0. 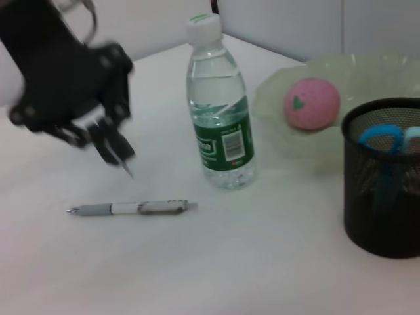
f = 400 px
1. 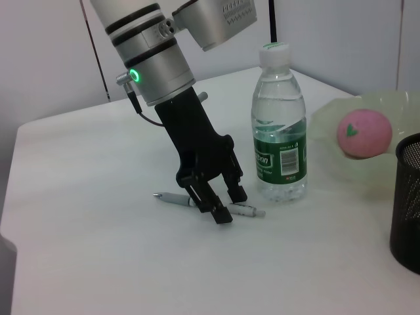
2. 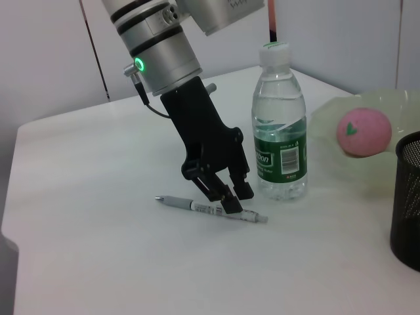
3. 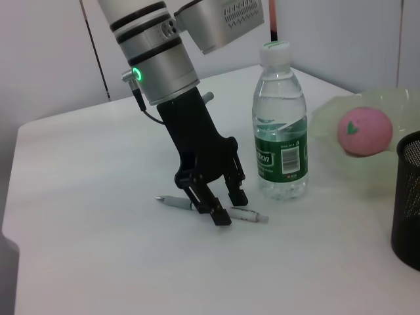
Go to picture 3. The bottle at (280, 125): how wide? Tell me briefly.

It measures about 5.7 cm.

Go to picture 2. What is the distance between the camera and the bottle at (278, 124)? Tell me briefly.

Looks like 42.0 cm.

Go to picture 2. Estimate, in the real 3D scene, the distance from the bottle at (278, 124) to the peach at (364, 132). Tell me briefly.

14.8 cm

